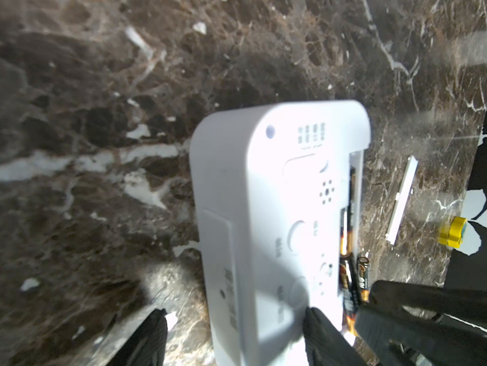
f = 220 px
In the gripper's forward direction, the gap from the tips to the white bay cover near <402, 201> measures 0.166 meters.
The lateral shift required before the jaws line up with the white bay cover near <402, 201> is 0.203 meters right.
